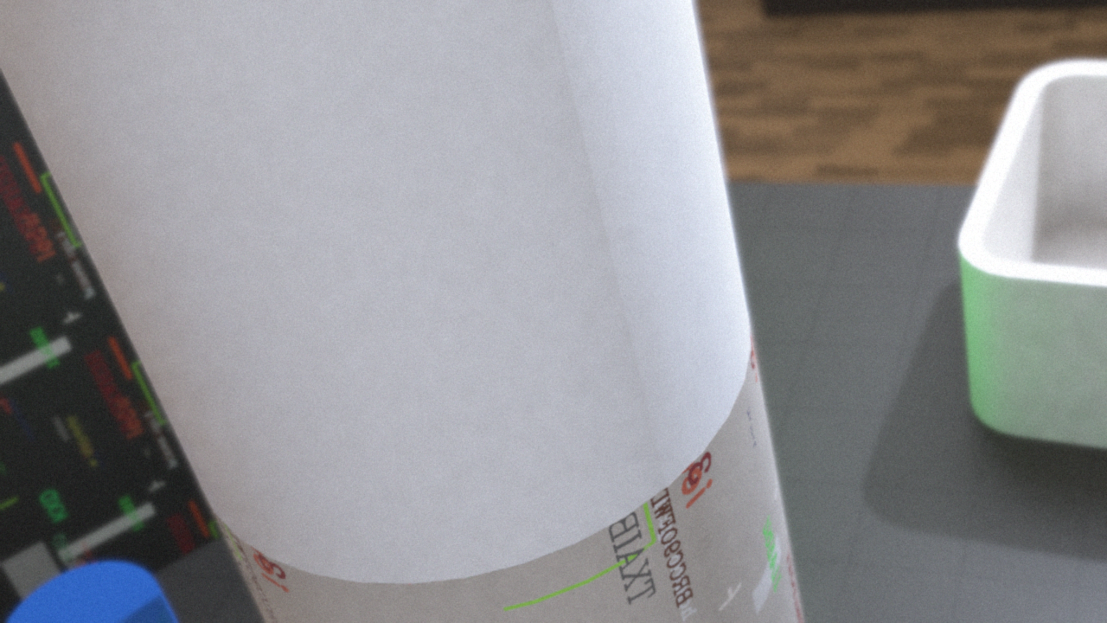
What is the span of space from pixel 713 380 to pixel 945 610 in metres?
0.192

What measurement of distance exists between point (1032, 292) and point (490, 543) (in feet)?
0.741

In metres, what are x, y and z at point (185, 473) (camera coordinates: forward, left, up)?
(0.454, 0.101, -0.044)

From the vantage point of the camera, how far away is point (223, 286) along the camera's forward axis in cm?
19.5

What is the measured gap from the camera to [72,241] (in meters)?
0.405

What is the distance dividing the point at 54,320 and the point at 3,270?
2.0 cm

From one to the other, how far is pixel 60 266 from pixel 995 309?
0.759 feet

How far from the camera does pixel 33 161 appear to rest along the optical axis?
39.1 centimetres

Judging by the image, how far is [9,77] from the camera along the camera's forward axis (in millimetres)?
196

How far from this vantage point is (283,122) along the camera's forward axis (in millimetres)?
178

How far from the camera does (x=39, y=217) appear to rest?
1.306 feet

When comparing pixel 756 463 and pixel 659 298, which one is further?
pixel 756 463

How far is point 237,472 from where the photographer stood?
221 millimetres

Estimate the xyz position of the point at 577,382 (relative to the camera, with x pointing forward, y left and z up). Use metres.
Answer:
(0.208, -0.003, -0.009)

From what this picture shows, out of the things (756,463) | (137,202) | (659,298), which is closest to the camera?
(137,202)

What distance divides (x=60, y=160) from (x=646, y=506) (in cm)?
8.9

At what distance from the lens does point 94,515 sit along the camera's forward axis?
1.461ft

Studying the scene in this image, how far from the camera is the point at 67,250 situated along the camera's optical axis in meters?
0.406

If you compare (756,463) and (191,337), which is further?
(756,463)

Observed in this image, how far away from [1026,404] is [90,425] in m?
0.243

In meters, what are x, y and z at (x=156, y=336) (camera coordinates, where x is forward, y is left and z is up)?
(0.210, 0.050, -0.003)

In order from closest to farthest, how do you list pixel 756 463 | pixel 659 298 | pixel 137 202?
pixel 137 202 → pixel 659 298 → pixel 756 463
